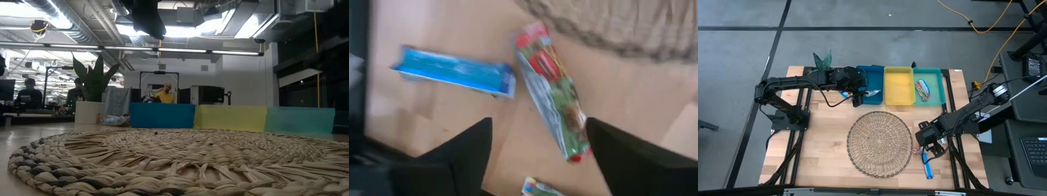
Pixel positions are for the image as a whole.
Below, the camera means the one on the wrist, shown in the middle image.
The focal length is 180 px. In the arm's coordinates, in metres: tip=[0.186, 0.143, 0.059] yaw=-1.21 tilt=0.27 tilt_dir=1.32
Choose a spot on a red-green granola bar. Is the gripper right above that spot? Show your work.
Red-green granola bar: pixel (553, 93)
Spot straight below the gripper: (547, 105)
Gap right in the picture: about 0.004 m
Gap up in the picture: about 0.011 m
Picture right, in the arm's axes = (cos(yaw), sin(yaw)) = (cos(-1.21), sin(-1.21)) = (0.353, -0.936)
Picture up, in the arm's axes = (-sin(yaw), cos(yaw)) = (0.936, 0.353)
Move = gap right * picture right + gap up * picture up = 0.004 * (0.353, -0.936) + 0.011 * (0.936, 0.353) = (0.012, 0.000) m
Target = tip + move = (0.186, 0.143) + (0.012, 0.000) = (0.198, 0.143) m
Distance to move = sqrt(0.012^2 + 0.000^2) = 0.012 m
Lined up (within 0.02 m)? 0.012 < 0.02, so yes
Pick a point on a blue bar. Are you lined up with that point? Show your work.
Blue bar: pixel (452, 71)
Spot straight below the gripper: (547, 105)
Gap right in the picture: about -0.089 m
Gap up in the picture: about 0.030 m
Picture right, in the arm's axes = (cos(yaw), sin(yaw)) = (cos(-1.21), sin(-1.21)) = (0.353, -0.936)
Picture up, in the arm's axes = (-sin(yaw), cos(yaw)) = (0.936, 0.353)
Move = gap right * picture right + gap up * picture up = -0.089 * (0.353, -0.936) + 0.030 * (0.936, 0.353) = (-0.003, 0.094) m
Target = tip + move = (0.186, 0.143) + (-0.003, 0.094) = (0.183, 0.237) m
Distance to move = sqrt((-0.003)^2 + 0.094^2) = 0.094 m
Lined up (within 0.02 m)? 0.094 >= 0.02, so no
